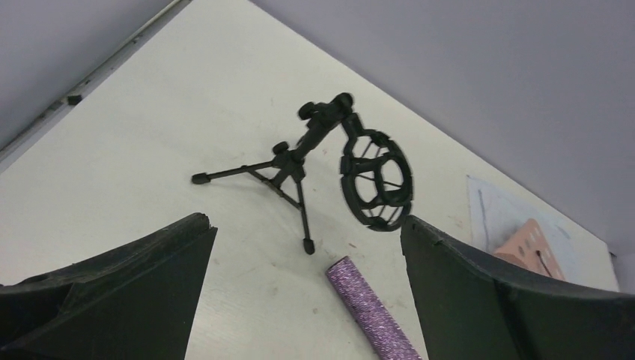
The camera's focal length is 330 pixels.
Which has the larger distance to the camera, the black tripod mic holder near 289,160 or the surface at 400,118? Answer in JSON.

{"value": "surface at 400,118"}

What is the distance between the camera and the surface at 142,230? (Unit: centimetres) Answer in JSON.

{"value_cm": 35.4}

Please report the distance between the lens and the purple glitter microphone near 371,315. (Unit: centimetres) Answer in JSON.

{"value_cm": 39.1}

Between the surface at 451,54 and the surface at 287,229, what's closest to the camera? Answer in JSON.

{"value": "surface at 287,229"}

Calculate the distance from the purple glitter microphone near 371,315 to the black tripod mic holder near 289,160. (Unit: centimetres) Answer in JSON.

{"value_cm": 21.1}

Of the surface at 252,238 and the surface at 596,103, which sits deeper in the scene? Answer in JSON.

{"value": "surface at 596,103"}

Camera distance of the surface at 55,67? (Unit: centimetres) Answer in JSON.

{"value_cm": 37.0}

